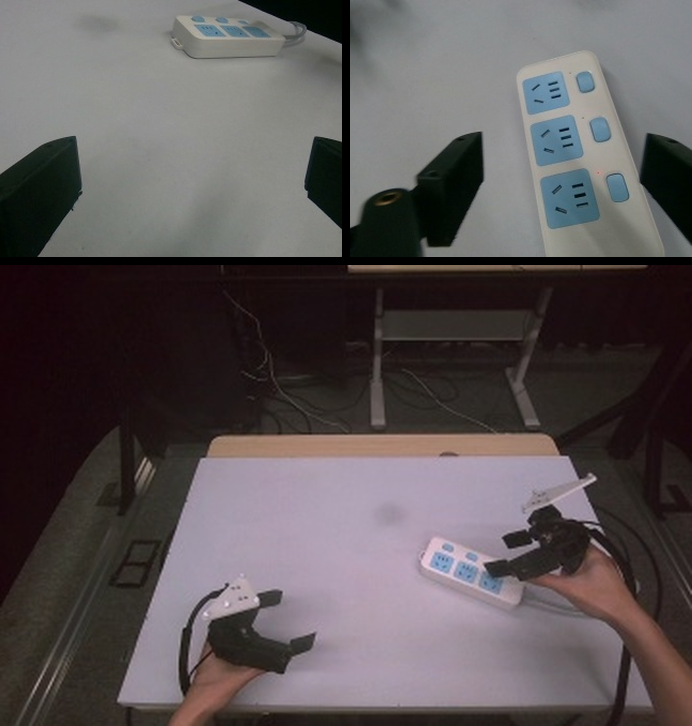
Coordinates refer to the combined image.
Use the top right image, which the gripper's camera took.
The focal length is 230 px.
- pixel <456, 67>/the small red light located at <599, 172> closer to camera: small red light located at <599, 172>
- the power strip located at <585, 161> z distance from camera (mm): 158
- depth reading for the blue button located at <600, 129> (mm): 163
